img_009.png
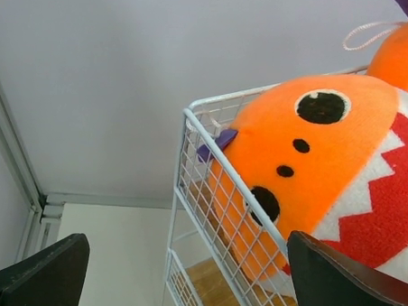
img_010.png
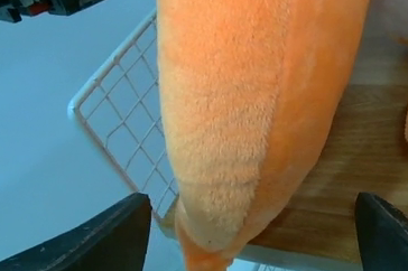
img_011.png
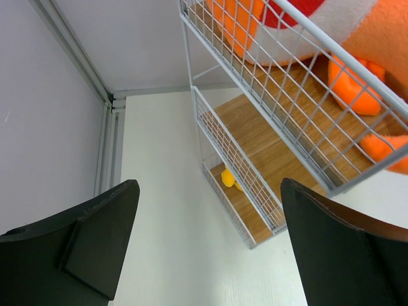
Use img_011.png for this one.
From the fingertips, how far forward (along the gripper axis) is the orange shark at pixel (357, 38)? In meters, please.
Roughly 0.047 m.

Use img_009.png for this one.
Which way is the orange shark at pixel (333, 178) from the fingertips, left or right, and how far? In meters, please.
Right: 0.063 m.

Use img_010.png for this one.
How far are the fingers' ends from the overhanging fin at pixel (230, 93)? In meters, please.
Roughly 0.051 m.

